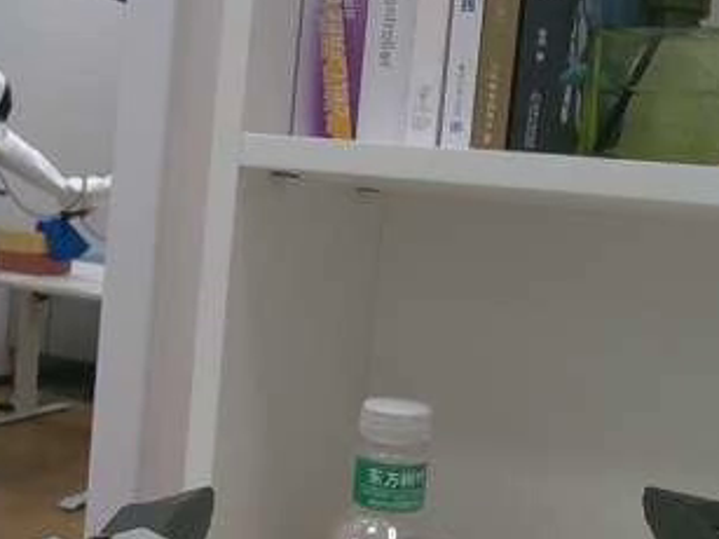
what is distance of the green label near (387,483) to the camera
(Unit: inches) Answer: around 19 inches
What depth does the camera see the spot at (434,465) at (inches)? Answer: around 28 inches
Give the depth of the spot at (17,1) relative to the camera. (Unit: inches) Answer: around 185 inches
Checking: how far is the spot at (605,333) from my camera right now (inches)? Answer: around 26 inches
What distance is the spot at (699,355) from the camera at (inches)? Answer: around 25 inches
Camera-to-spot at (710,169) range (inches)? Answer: around 17 inches
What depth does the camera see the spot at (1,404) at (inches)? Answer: around 167 inches
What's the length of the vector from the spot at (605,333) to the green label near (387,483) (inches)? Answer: around 10 inches
